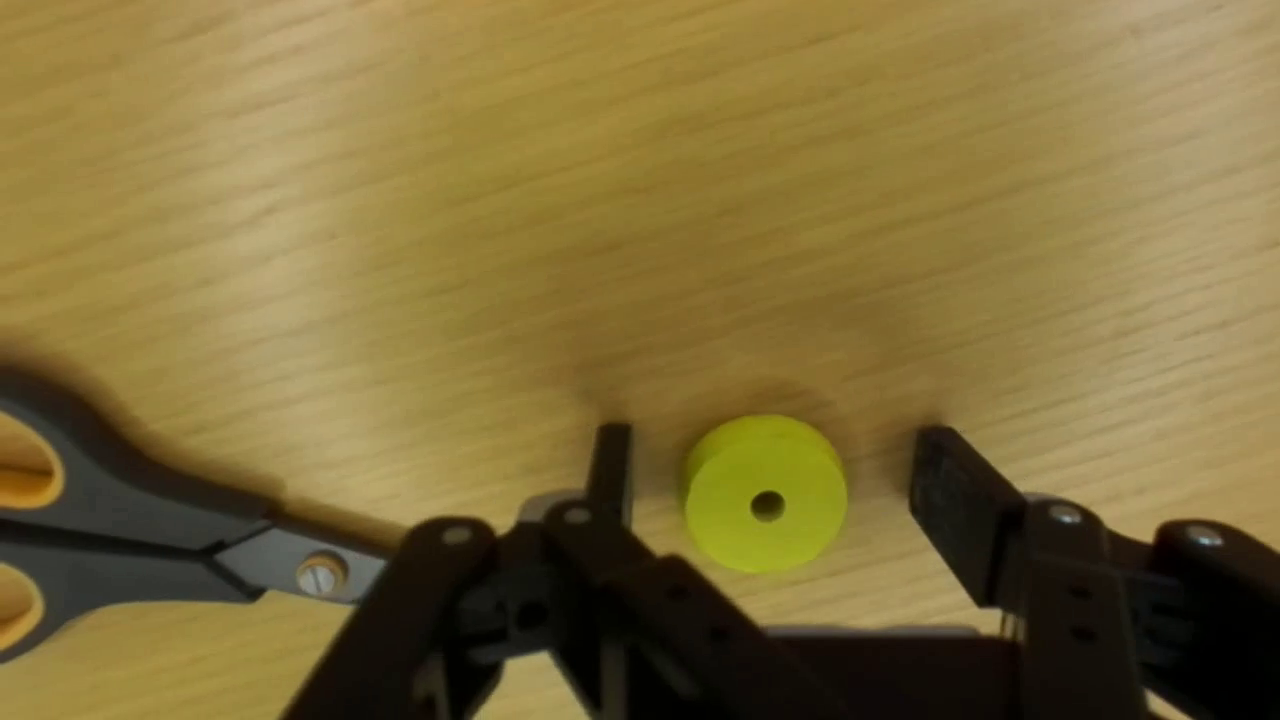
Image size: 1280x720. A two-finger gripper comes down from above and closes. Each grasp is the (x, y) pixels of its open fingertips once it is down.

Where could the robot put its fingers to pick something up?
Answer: [[639, 523], [887, 454]]

